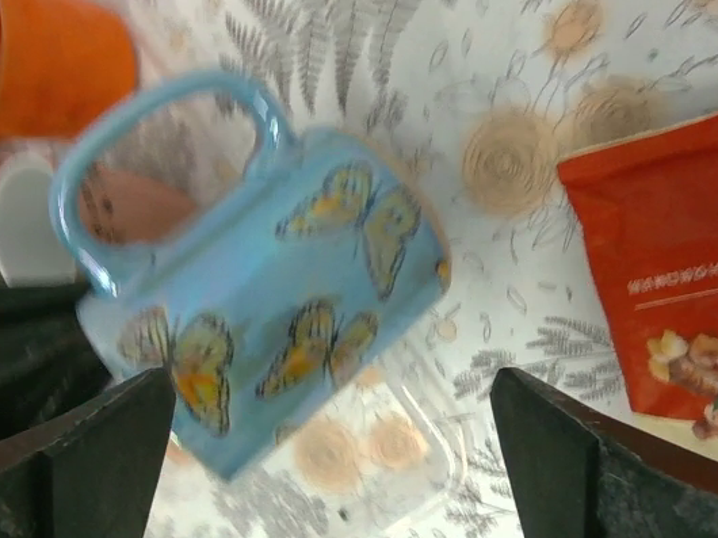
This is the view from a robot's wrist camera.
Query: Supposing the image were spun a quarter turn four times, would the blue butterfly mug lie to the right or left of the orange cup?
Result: Right
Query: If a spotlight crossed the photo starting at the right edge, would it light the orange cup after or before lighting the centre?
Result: After
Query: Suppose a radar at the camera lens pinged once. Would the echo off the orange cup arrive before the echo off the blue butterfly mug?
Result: No
